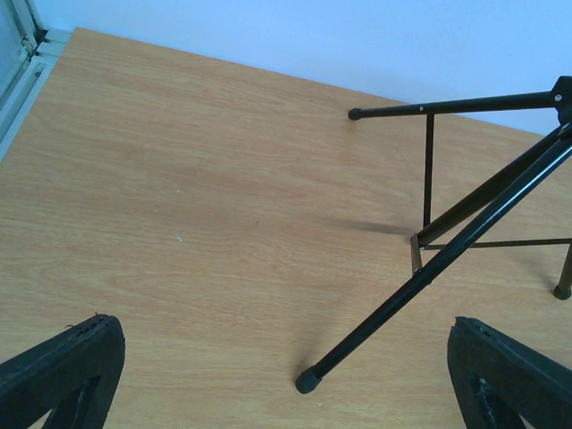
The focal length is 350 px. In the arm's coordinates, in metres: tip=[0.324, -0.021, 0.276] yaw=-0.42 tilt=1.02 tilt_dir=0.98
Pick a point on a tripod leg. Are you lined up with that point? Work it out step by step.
Tripod leg: at (308, 380)
Where the gripper would land if lowered vertically: (207, 395)
Error right in the image ≈ 0.091 m
Error up in the image ≈ 0.015 m
Image right, in the arm's axes = (cos(yaw), sin(yaw)) = (cos(-0.42), sin(-0.42)) = (0.913, -0.408)
Image up, in the arm's axes = (-sin(yaw), cos(yaw)) = (0.408, 0.913)
Move = error right × image right + error up × image up = 0.091 × (0.913, -0.408) + 0.015 × (0.408, 0.913) = (0.089, -0.023) m
New position = tip + move = (0.324, -0.021) + (0.089, -0.023) = (0.413, -0.044) m
Distance to move = √(0.089² + (-0.023)²) = 0.092 m
Lined up (within 0.02 m)? 0.092 ≥ 0.02, so no
